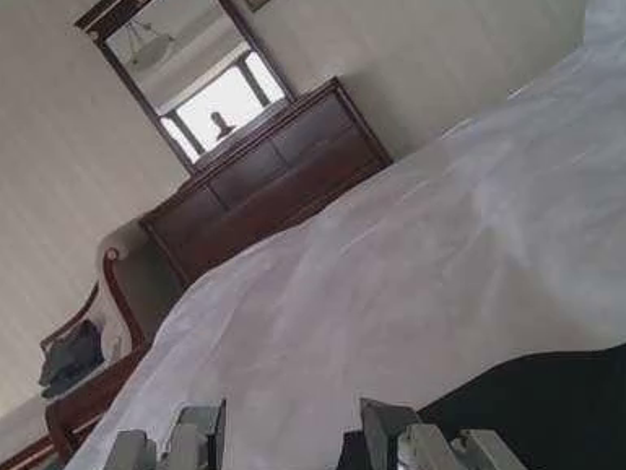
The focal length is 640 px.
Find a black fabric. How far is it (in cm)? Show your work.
Pixel: (75, 355)
Edge pixels: (40, 382), (100, 335)
Apparent size = √((100 − 40)² + (382 − 335)²) = 76 px
Real size ≈ 41.4 cm
Depth = focal length × real size ÷ apparent size = 640 × 41.4 ÷ 76 = 348.6 cm
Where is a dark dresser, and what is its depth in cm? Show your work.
Pixel: (290, 168)
Edge pixels: (161, 252), (363, 118)
Apparent size = √((363 − 161)² + (252 − 118)²) = 242 px
Real size ≈ 114.4 cm
Depth = focal length × real size ÷ apparent size = 640 × 114.4 ÷ 242 = 302.5 cm
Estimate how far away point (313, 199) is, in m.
2.945
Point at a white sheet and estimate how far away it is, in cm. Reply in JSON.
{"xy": [610, 205], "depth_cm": 49.0}
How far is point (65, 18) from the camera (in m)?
3.335
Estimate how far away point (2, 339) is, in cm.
393.8
